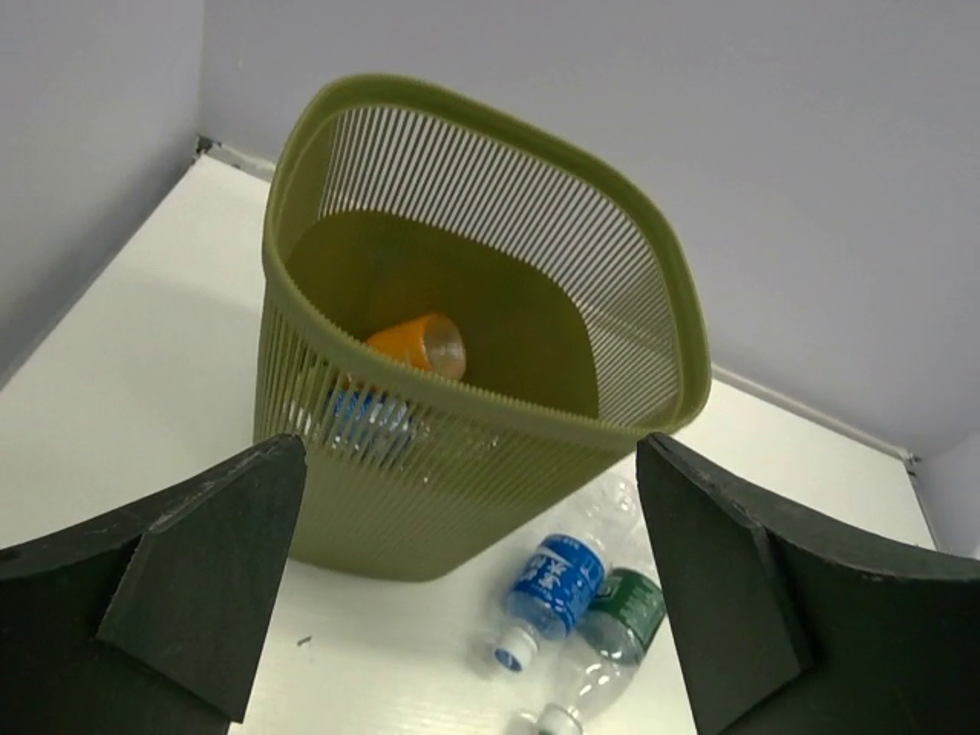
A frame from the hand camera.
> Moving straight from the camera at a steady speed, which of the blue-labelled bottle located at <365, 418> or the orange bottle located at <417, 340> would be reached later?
the orange bottle
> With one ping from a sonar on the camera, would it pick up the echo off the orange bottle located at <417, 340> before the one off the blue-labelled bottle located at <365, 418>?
no
